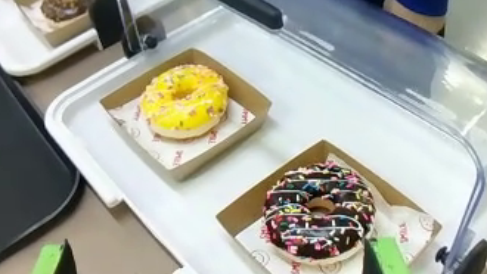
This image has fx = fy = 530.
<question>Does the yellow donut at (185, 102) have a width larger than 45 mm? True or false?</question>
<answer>true</answer>
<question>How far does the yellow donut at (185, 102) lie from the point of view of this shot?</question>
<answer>0.539 m</answer>
